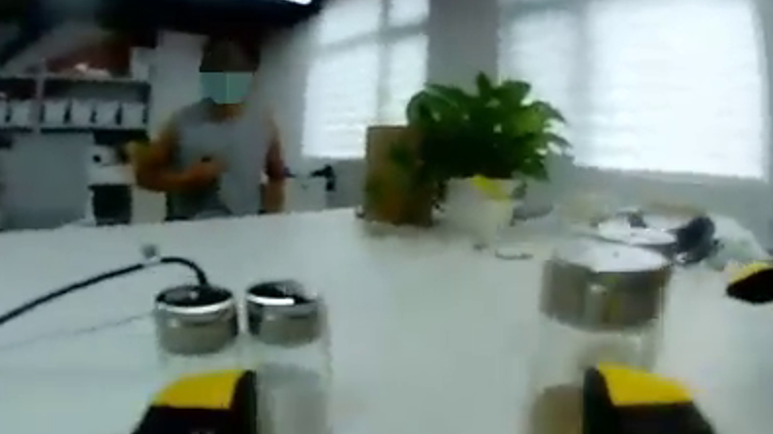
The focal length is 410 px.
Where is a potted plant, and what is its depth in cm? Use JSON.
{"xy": [486, 139], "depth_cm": 87.1}
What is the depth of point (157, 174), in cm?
131.3
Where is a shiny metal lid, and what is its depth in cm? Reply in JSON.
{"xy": [599, 286], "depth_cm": 13.9}
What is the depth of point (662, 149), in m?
1.992
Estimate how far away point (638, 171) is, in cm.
208.0
